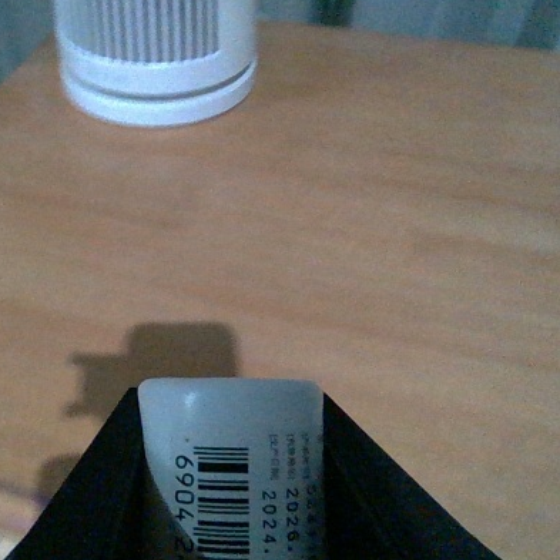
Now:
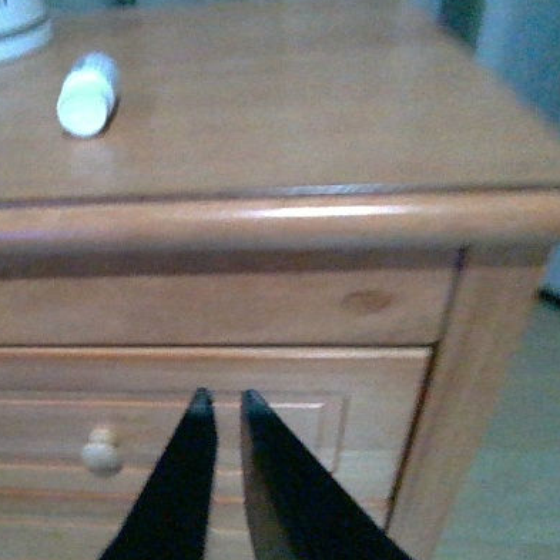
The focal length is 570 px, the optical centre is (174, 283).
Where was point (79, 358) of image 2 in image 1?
out of view
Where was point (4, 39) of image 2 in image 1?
[202, 94]
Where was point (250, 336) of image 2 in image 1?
out of view
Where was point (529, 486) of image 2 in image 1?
out of view
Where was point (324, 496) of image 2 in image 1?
on the gripper
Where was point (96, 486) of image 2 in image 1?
out of view
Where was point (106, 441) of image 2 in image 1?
out of view
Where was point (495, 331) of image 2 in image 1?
out of view
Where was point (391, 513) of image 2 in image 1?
out of view
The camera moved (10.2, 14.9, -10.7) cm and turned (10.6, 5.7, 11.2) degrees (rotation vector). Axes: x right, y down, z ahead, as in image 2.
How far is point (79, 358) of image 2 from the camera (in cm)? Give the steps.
Same point in image 1: out of view, so can't triangulate
Depth by eye ≈ 32.1 cm
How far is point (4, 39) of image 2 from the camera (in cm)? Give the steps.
Same point in image 1: (202, 94)
Lens distortion: small
With the camera's turn undone = (202, 94) rotated by (-10.6, -5.7, -11.2) degrees = (120, 208)
Shift in y = 208 - 39 = 169 px
Pixels from centre = 208 - 283 = -75 px
Depth = (focal length * move down - pixels from centre * move ahead) / shift = (570 * 14.9 - (-75) * (-10.7)) / 169 = (8493 - 802.5) / 169 = 7690.5 / 169 = 45.5 cm
